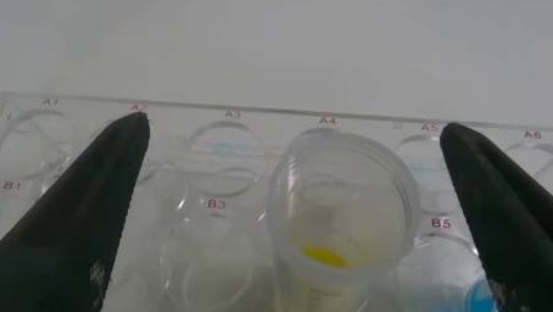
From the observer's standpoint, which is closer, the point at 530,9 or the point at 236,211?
the point at 236,211

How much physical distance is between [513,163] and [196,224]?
0.145 metres

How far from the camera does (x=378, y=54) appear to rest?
261 mm

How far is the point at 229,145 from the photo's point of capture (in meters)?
0.224

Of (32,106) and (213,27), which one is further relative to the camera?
(213,27)

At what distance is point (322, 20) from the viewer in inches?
10.88

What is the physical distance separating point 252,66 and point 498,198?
0.628ft

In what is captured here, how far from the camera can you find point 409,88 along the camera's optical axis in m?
0.246

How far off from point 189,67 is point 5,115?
0.116 m

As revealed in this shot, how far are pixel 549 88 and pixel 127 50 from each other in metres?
0.271

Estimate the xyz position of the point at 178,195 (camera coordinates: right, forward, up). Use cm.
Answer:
(-5.2, 20.6, -2.1)

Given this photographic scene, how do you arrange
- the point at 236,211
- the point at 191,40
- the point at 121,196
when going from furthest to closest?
the point at 191,40
the point at 236,211
the point at 121,196

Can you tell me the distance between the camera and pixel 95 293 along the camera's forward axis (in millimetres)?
79

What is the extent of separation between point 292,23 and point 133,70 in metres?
0.113

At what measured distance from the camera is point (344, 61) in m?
0.258

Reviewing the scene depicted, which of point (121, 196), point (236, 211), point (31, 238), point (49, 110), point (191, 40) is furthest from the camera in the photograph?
point (191, 40)

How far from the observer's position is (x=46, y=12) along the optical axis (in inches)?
11.05

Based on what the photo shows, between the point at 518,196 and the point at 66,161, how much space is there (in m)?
0.216

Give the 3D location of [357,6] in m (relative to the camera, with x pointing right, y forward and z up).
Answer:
(0.058, 0.283, 0.107)

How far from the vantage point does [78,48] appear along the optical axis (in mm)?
263

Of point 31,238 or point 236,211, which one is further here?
point 236,211

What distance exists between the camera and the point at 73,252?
71 millimetres

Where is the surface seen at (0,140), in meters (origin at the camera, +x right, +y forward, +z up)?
(-0.163, 0.226, 0.009)
